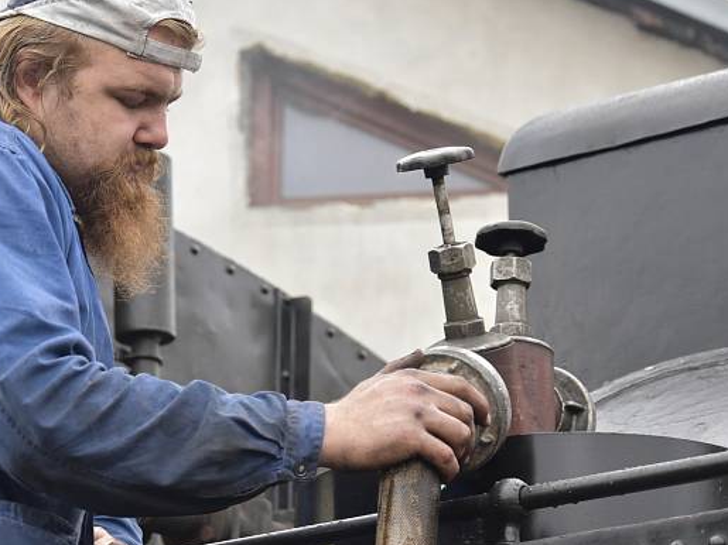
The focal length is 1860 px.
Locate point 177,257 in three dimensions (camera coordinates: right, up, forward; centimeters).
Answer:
(-50, 4, 494)

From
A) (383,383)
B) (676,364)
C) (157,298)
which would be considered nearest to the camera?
(383,383)

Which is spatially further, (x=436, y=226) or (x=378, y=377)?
(x=436, y=226)

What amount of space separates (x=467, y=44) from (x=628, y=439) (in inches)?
313

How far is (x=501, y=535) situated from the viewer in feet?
7.75

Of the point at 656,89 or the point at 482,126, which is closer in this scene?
the point at 656,89

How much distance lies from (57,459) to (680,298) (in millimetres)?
1924

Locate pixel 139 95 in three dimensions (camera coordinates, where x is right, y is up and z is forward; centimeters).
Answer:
(-30, 24, 250)

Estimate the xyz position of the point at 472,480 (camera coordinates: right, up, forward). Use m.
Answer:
(0.14, -0.27, 2.44)

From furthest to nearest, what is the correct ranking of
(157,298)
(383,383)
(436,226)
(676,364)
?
(436,226) → (157,298) → (676,364) → (383,383)

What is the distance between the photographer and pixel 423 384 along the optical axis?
7.37 feet

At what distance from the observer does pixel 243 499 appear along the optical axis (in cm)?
224

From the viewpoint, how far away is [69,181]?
249 centimetres

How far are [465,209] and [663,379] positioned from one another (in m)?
6.76

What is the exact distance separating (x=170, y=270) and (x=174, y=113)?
584cm

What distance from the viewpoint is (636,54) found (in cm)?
989

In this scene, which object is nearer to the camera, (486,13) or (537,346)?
(537,346)

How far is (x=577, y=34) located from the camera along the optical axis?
997cm

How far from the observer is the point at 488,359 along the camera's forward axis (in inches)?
97.0

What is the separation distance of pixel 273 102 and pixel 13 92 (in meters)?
7.95

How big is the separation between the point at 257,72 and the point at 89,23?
8067 millimetres

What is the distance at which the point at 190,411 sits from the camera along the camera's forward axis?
218 cm

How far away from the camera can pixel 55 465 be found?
84.2 inches
